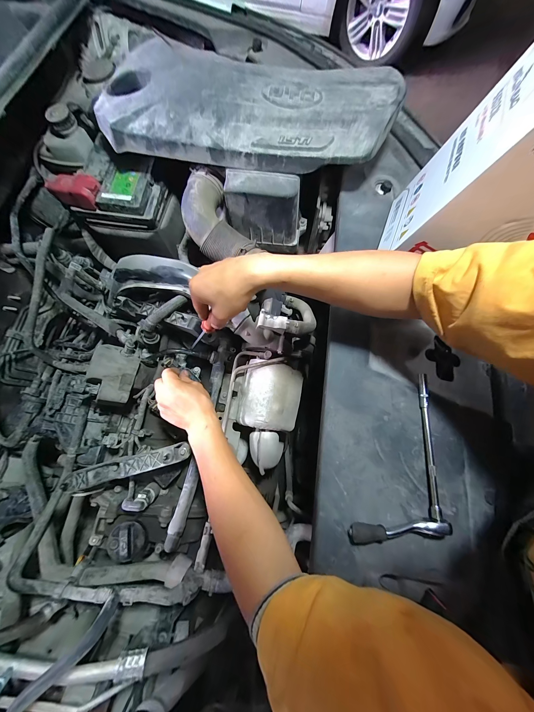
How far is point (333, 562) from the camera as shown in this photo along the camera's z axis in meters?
0.29

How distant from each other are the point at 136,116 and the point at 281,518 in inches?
40.48

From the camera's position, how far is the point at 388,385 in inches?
14.00

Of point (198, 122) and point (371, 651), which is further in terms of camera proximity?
point (198, 122)

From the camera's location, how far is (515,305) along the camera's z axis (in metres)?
0.19

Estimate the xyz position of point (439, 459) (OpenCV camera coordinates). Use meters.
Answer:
(0.249, 0.150, 0.331)

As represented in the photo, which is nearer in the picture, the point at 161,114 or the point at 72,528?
the point at 161,114

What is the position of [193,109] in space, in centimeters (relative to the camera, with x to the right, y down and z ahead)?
(-12.8, -43.1, 40.0)

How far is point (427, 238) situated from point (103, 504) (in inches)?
25.59

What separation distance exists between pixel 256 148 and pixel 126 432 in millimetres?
619

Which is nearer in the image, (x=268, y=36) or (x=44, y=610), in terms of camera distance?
(x=44, y=610)

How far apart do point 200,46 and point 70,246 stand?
644mm

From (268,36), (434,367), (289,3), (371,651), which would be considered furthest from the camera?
(289,3)

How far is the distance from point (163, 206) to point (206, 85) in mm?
219

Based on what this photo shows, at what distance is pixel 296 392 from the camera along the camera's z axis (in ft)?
1.69

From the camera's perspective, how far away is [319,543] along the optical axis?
0.980 ft

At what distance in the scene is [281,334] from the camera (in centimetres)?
49.3

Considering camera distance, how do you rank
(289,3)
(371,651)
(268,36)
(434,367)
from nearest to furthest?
(371,651) → (434,367) → (268,36) → (289,3)

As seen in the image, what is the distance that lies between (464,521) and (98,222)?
842 millimetres

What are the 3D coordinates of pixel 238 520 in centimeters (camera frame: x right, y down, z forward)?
(-3.1, 17.9, 24.9)

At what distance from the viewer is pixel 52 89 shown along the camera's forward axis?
0.48 m

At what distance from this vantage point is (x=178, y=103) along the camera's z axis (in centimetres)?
40.1

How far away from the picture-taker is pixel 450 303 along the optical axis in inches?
9.36
